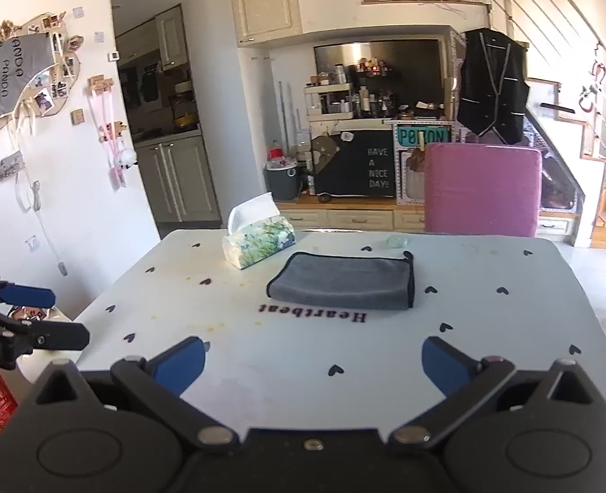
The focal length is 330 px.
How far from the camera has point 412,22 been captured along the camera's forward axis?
5.328 feet

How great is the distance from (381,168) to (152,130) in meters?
2.20

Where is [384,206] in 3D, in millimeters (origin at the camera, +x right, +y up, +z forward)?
(576, 283, 2323)

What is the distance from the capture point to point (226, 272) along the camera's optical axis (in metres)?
0.83

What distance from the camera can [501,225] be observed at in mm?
1840

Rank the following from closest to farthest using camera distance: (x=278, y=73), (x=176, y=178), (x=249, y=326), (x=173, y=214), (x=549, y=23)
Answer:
(x=249, y=326), (x=549, y=23), (x=278, y=73), (x=176, y=178), (x=173, y=214)

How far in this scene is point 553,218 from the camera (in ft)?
6.36

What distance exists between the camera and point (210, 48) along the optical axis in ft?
6.80

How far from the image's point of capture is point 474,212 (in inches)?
73.35

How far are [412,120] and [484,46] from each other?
0.71 meters

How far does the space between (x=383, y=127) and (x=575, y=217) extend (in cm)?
159.4

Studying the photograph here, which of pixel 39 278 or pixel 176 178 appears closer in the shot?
pixel 39 278

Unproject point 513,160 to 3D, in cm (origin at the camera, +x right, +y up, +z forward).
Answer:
(125.6, 52.7, 167.8)

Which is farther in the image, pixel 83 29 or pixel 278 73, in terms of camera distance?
pixel 278 73

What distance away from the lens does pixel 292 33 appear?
73.79 inches

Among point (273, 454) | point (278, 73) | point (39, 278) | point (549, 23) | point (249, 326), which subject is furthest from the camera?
point (278, 73)

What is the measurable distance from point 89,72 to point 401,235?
1382 millimetres

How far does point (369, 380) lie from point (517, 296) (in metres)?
0.37

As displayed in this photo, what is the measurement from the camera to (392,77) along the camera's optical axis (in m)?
2.15

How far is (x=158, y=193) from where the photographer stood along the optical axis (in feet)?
9.60

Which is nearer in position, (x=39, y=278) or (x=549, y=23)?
(x=39, y=278)

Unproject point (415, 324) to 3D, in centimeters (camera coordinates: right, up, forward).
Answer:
(20.5, -14.3, 57.9)

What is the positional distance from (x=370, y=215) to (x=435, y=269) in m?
1.70
